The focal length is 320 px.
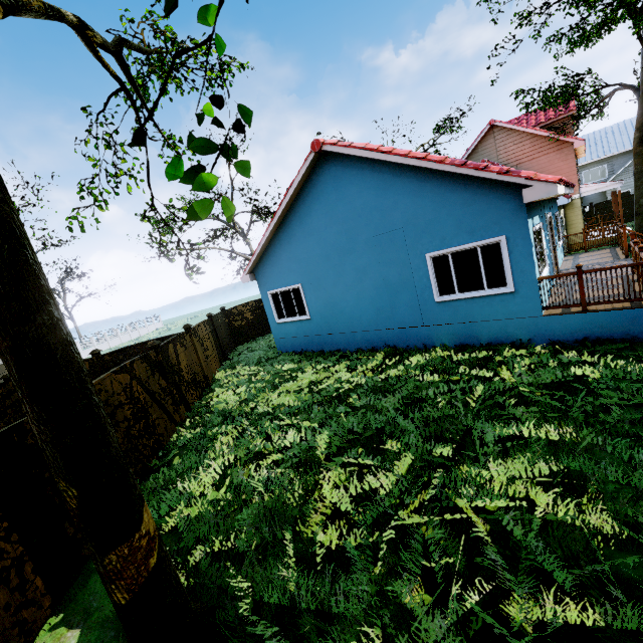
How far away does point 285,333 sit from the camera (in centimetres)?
1378

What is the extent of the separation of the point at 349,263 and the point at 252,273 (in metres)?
4.94

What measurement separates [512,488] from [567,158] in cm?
2396

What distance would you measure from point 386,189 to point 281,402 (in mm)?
6683

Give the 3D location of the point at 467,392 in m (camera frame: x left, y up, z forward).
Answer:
(-3.22, -1.56, 7.07)

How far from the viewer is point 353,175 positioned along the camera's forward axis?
32.0 feet

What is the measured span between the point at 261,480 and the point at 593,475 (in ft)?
15.6

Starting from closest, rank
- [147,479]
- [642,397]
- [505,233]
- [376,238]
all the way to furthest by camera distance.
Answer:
[642,397], [147,479], [505,233], [376,238]

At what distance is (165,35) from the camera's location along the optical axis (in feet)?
23.5

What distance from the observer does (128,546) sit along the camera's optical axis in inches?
108

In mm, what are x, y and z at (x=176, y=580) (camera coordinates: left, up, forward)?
(1416, -2523, 3135)

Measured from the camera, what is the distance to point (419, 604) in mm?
2979

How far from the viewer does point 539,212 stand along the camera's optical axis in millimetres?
9180

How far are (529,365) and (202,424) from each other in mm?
8285

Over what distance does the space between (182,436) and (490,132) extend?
85.0ft

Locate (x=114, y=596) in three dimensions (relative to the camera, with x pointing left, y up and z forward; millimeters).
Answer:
(1790, -2370, 2773)

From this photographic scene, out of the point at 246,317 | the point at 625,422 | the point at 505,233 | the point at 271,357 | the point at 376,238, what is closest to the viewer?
the point at 625,422

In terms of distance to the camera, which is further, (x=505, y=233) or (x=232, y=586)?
(x=505, y=233)

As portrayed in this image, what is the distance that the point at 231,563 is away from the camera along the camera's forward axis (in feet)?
13.2

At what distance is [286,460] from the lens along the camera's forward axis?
6004 mm

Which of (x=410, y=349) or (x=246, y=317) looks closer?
(x=410, y=349)

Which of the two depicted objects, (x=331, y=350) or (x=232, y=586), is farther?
(x=331, y=350)

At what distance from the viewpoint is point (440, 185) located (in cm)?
834
